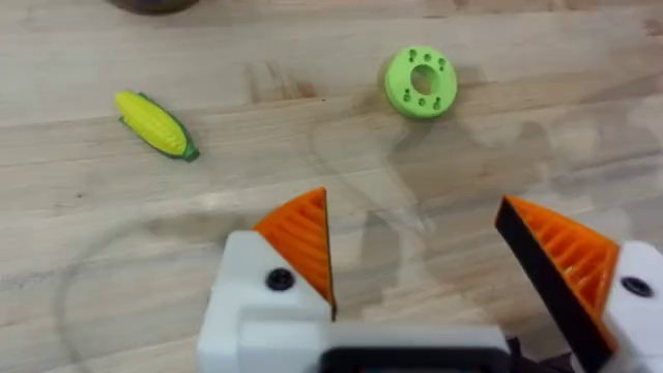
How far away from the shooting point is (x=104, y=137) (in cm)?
37.5

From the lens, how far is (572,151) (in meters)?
0.514

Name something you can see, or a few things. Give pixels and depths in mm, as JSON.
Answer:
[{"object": "vegetable", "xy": [154, 124], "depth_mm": 362}]

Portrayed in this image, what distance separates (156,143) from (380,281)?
276 millimetres

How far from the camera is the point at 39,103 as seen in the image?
36.5cm

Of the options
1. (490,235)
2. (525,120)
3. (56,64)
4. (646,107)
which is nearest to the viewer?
(56,64)

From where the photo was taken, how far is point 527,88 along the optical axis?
0.509 m

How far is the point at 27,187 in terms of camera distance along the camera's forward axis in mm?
354

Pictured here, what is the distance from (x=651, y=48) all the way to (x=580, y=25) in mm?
131

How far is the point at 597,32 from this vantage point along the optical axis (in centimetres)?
55.2

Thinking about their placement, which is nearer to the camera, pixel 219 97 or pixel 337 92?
pixel 219 97

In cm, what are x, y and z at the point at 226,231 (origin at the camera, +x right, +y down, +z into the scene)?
(-10.7, 4.3, 39.3)

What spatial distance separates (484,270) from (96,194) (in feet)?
1.432

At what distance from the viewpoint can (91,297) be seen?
357 mm

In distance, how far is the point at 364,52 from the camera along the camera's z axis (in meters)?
0.456

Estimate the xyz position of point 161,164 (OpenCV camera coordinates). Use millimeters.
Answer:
(-171, -26, 385)

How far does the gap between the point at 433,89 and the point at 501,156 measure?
0.414 feet

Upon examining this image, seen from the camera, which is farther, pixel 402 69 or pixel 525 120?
pixel 525 120
